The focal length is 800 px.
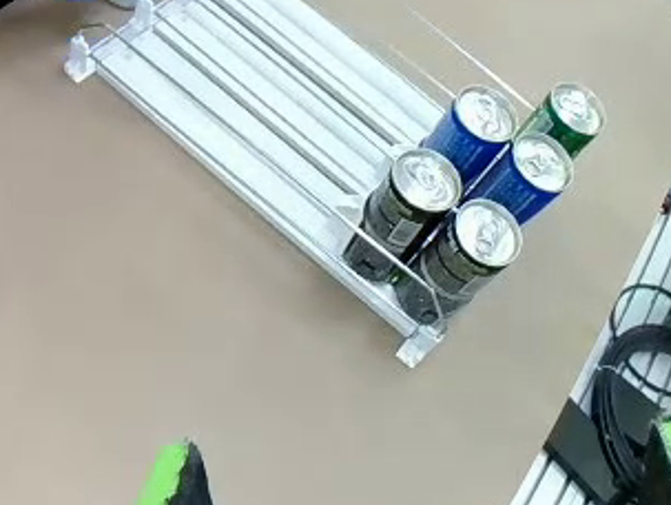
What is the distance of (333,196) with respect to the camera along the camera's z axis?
0.67 meters

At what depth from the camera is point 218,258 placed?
2.012ft

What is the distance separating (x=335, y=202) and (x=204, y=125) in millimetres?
127

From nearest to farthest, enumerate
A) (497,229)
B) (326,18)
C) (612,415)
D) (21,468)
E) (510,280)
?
(21,468), (497,229), (510,280), (326,18), (612,415)

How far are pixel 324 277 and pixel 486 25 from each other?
1.257ft

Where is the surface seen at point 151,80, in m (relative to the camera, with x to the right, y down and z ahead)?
(-0.157, -0.145, 0.661)

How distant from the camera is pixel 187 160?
2.108 feet

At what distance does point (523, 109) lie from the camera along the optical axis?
2.613ft

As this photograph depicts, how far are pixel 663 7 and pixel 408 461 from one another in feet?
2.45

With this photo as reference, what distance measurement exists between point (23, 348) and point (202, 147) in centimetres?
22.1

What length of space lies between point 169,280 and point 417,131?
0.899 ft

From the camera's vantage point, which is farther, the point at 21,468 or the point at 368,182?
the point at 368,182

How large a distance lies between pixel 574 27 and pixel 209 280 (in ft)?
1.84

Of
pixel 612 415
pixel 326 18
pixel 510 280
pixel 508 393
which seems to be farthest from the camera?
pixel 612 415

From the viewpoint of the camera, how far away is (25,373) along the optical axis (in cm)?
52.5

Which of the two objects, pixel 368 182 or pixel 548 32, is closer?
pixel 368 182

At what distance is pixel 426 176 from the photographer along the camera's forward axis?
0.55 meters

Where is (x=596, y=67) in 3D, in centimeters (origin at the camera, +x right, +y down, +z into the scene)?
(30.1, -21.2, 87.5)

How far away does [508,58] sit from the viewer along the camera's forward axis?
2.717 ft

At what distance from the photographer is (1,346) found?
527mm

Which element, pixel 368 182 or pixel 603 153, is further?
pixel 603 153

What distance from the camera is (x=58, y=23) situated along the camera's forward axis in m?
0.66

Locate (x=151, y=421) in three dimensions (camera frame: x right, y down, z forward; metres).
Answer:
(-0.128, 0.118, 0.539)
